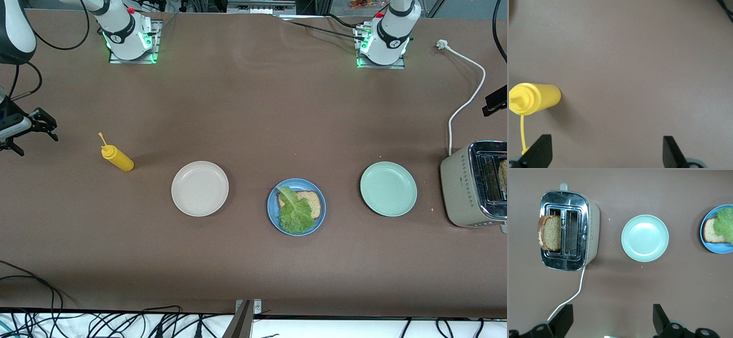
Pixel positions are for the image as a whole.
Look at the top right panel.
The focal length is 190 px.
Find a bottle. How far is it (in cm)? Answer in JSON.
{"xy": [534, 98], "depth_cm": 27.1}
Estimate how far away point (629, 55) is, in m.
0.43
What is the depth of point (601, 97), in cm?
41.5
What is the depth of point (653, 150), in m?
0.41
